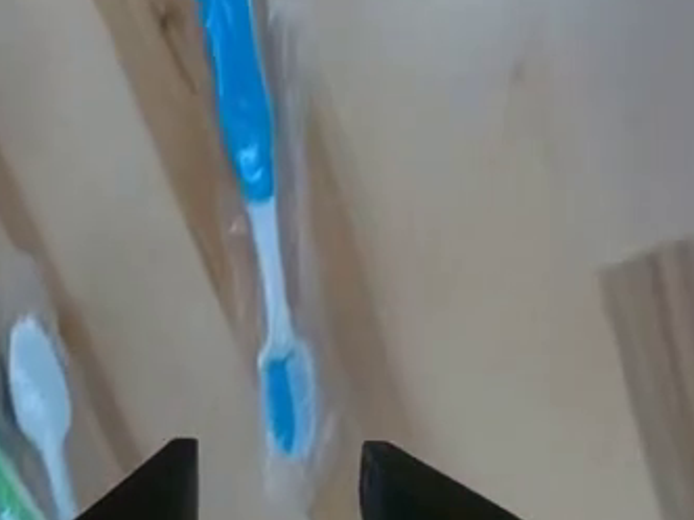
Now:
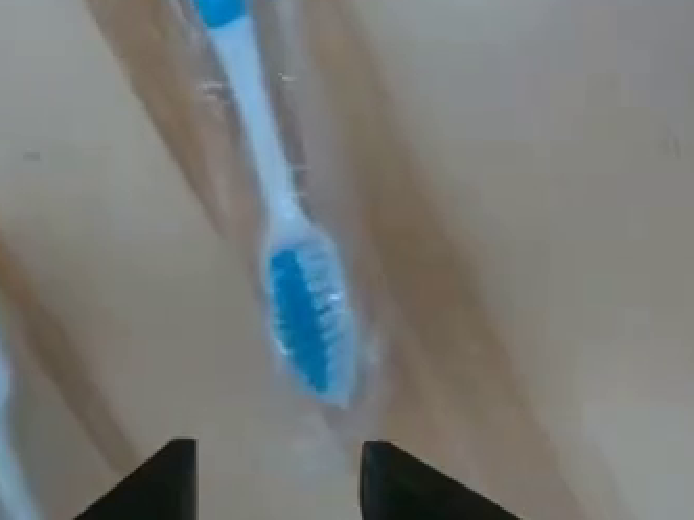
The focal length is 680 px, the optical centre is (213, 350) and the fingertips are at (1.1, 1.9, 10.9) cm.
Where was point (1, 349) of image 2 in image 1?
[68, 393]
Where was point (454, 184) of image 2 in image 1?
[396, 330]
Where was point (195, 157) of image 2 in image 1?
[224, 277]
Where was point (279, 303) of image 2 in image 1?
[269, 394]
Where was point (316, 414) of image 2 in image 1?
[283, 468]
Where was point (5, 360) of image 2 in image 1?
[69, 400]
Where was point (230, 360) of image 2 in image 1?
[228, 423]
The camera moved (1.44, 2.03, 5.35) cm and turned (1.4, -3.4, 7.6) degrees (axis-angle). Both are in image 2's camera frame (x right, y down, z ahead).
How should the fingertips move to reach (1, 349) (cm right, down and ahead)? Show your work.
Same point in image 1: (68, 393)
Lens distortion: small
Without the rotation = (68, 393) rotated by (-1.4, 3.4, -7.6) degrees = (117, 425)
Disparity in x = 117 - 1 = 116 px
Pixels from centre = 117 - 213 = -96 px
Depth = (focal length * move right - pixels from centre * move ahead) / disparity = (680 * 1.44 - (-96) * 5.35) / 116 = (979.2 - (-513.6)) / 116 = 1492.8 / 116 = 12.9 cm
Right of the camera = (x - centre x) * depth / focal length = (1 - 213) * 12.9 / 680 = -4.0 cm
Down from the camera = (y - centre y) * depth / focal length = (349 - 350) * 12.9 / 680 = 0.0 cm
Offset = (right, down, depth) - fingertips = (-4.0, 0.0, 12.9) - (1.1, 1.9, 10.9) = (-5.1, -1.9, 2.0) cm
Between the fingers? no
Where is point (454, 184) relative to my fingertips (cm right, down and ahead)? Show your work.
Same point in image 1: (396, 330)
Lens distortion: small
Without the rotation = (396, 330) rotated by (-1.4, 3.4, -7.6) degrees = (436, 319)
Disparity in y = 319 - 184 = 135 px
Pixels from centre = 319 - 350 = -31 px
Depth = (focal length * move down - pixels from centre * move ahead) / disparity = (680 * 2.03 - (-31) * 5.35) / 135 = (1380.4 - (-165.85)) / 135 = 1546.25 / 135 = 11.5 cm
Right of the camera = (x - centre x) * depth / focal length = (454 - 213) * 11.5 / 680 = 4.1 cm
Down from the camera = (y - centre y) * depth / focal length = (184 - 350) * 11.5 / 680 = -2.8 cm
Offset = (right, down, depth) - fingertips = (4.1, -2.8, 11.5) - (1.1, 1.9, 10.9) = (3.0, -4.7, 0.6) cm
Between the fingers? no
